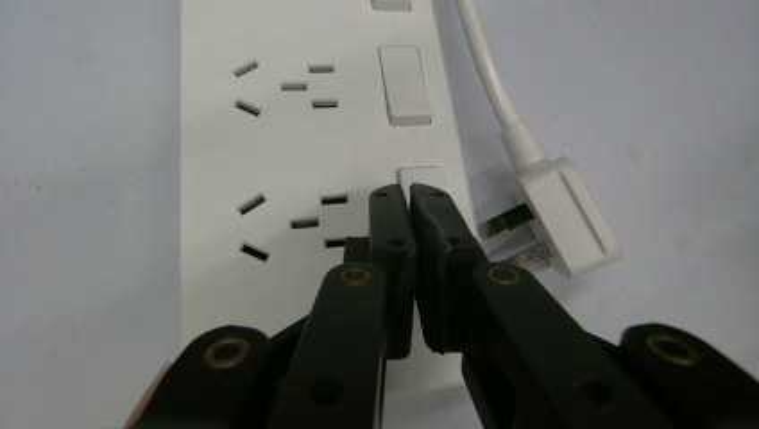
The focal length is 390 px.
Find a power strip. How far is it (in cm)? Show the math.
Position in the image: (305, 152)
Edge pixels: (181, 171), (462, 171)
Size in the image = 462 − 181 = 281 px
Actual size ≈ 8.2 cm
Distance = focal length × actual size / size in the image = 390 × 8.2 / 281 = 11.4 cm
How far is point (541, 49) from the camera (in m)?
0.167
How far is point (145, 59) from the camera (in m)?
0.142
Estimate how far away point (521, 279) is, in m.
0.069
